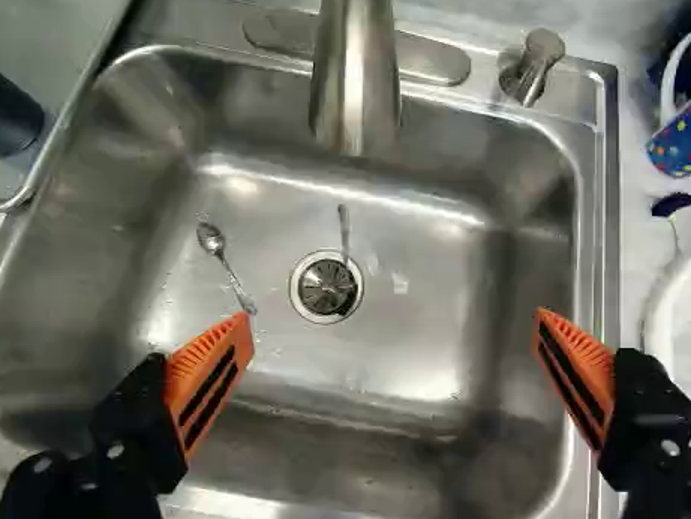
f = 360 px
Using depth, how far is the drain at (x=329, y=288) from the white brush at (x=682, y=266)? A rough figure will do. I'd say 44 cm.
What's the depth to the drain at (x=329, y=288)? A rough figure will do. 56 cm.
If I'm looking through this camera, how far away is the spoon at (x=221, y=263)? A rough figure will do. The spoon at (x=221, y=263) sits about 58 cm away.
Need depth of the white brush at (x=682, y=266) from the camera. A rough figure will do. I'd say 32 cm.
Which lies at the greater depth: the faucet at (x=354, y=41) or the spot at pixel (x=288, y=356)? The spot at pixel (x=288, y=356) is further away.
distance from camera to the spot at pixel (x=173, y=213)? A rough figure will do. Depth: 56 cm.
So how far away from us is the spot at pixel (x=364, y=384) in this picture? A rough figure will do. It's about 53 cm away.
